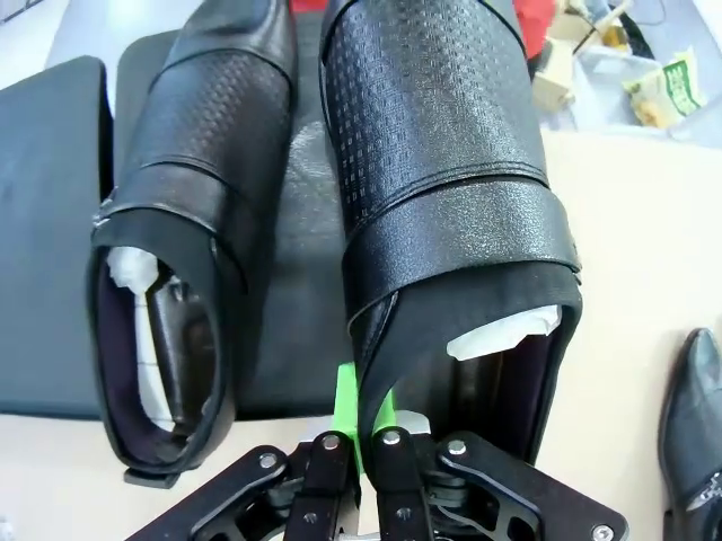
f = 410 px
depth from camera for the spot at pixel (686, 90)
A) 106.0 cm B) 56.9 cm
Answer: A
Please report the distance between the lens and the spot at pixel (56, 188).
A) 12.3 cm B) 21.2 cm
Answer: B
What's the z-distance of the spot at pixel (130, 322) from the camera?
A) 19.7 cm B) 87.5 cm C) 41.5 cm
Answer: A
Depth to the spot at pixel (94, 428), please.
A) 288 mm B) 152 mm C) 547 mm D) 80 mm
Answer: A
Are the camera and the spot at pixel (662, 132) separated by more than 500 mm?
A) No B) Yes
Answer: B
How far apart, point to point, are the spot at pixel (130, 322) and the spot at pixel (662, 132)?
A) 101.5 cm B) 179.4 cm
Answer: B
